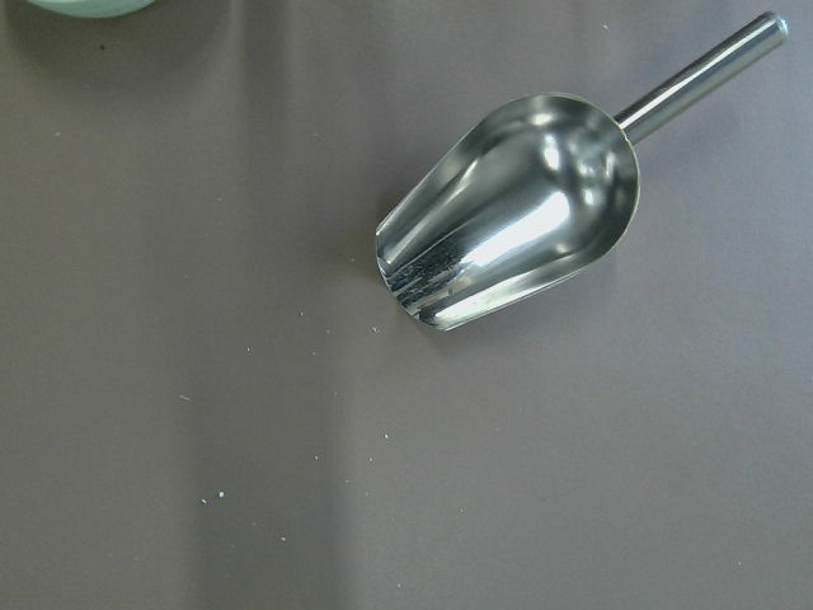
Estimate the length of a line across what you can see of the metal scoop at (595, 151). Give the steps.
Physical size ≈ 25.1 cm
Endpoints: (388, 289), (785, 25)
Size in pixels = √((785 − 388)² + (289 − 25)²) = 477 px
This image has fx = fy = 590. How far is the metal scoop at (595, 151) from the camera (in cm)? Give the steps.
Distance from the camera = focal length × physical size / size in pixels = 590 × 25.1 / 477 = 31.0 cm
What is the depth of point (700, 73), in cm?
30.5
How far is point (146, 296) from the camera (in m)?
0.347
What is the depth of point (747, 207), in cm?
34.5
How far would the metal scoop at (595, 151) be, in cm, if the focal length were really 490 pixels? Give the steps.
Distance from the camera = focal length × physical size / size in pixels = 490 × 25.1 / 477 = 25.8 cm
